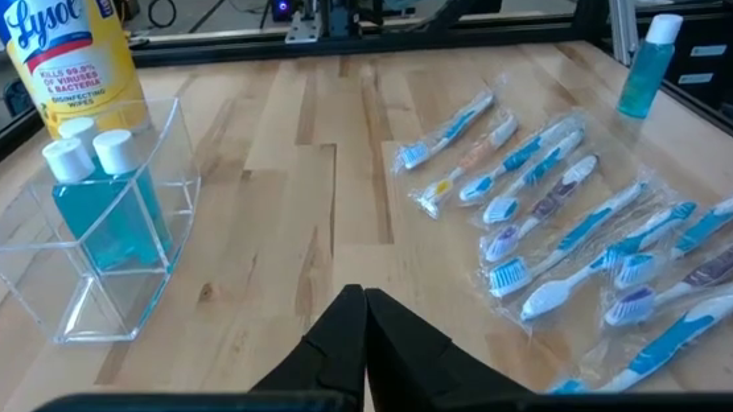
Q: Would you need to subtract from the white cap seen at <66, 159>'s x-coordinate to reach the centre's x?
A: no
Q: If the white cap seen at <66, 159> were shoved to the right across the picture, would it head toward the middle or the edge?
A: the middle
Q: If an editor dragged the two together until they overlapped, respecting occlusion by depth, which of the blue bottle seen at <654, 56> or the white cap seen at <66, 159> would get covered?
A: the blue bottle
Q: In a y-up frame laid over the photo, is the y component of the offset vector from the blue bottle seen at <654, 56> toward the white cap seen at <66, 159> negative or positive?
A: negative
